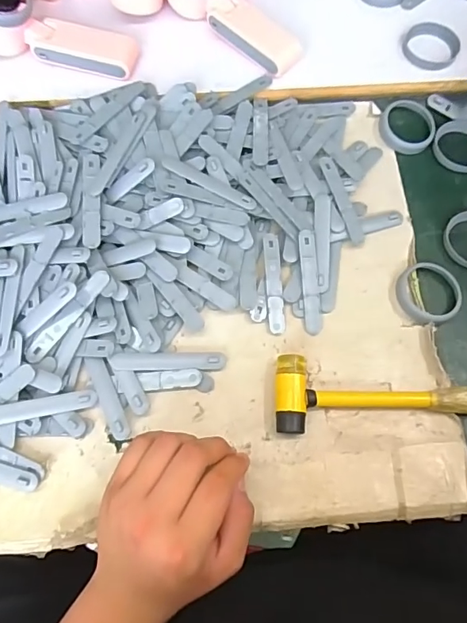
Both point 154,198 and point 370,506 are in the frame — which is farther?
point 154,198

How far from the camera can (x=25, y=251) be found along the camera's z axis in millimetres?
388

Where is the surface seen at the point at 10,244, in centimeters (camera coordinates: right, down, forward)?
(-19.1, -5.7, 39.1)

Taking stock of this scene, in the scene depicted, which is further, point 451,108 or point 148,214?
point 451,108

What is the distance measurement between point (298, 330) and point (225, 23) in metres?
0.329

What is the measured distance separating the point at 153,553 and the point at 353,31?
541 millimetres

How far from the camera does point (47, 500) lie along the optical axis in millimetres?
360

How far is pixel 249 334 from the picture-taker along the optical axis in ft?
1.323

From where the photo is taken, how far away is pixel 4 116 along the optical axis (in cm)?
43.8

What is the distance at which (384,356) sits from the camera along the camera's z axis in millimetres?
403

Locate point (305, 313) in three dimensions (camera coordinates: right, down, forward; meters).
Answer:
(0.064, 0.002, 0.407)

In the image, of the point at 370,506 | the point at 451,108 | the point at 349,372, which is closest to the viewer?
the point at 370,506

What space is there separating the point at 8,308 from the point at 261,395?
0.223 m

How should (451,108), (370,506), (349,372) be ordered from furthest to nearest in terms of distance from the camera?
(451,108)
(349,372)
(370,506)

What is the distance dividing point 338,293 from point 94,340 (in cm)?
22.0

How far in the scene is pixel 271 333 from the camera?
0.403m

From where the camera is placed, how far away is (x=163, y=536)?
28.0 cm

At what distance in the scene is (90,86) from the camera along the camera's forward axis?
0.474 meters

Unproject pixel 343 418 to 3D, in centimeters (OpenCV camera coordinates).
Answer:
(9.1, 8.9, 38.1)

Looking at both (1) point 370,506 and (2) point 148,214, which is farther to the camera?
(2) point 148,214

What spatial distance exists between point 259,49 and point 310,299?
26.7 cm

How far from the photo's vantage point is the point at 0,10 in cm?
43.1

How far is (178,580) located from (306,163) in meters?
0.366
